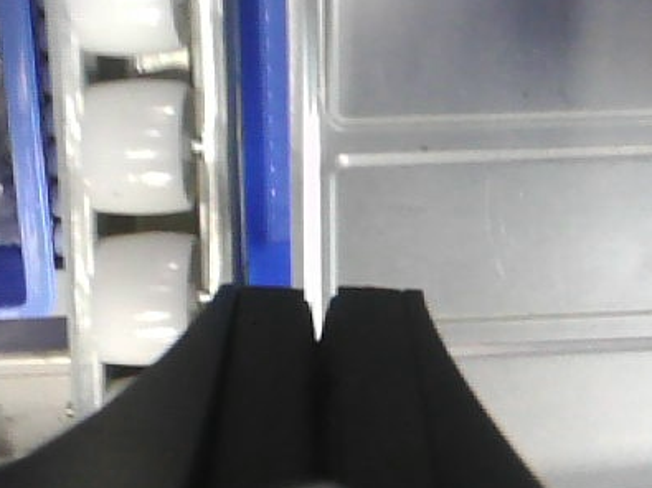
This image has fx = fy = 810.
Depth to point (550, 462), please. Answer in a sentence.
The range from the camera to point (550, 462) is 20.1 cm.
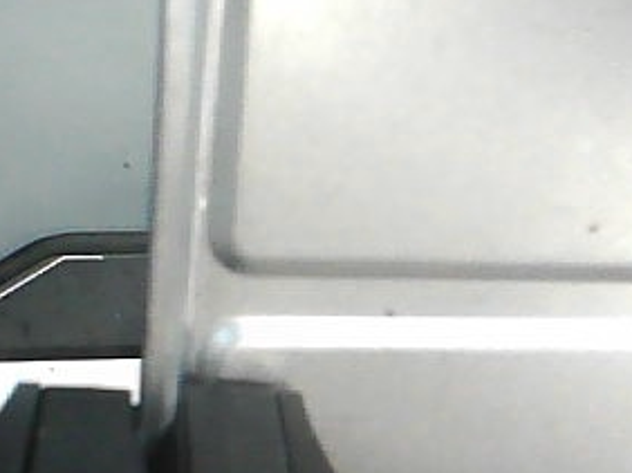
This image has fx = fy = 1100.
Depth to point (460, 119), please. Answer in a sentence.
The range from the camera to point (460, 119) is 16.3 cm.
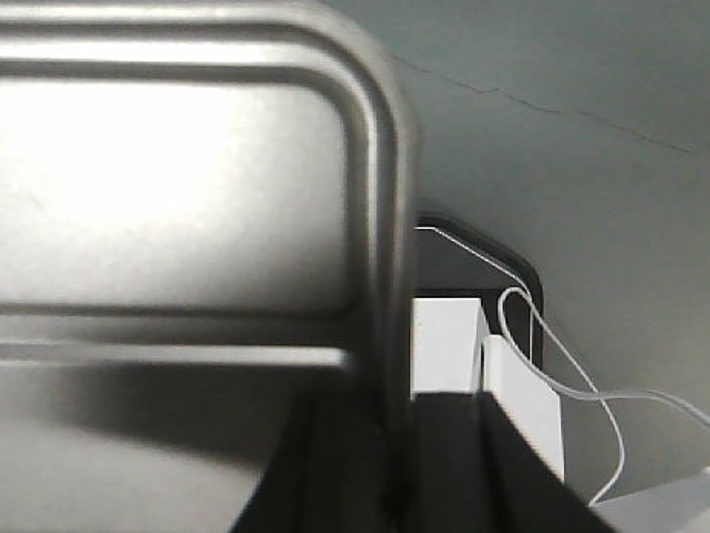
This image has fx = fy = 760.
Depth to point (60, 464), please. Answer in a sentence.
The range from the camera to point (60, 464) is 13.6 cm.
